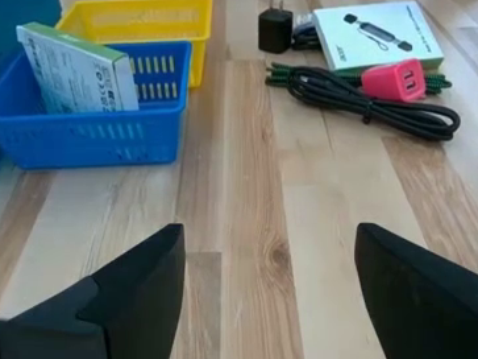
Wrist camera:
the black adapter @ (275, 19) grip opening: 3.6cm.
range to the black adapter @ (275, 19): 46.1cm.
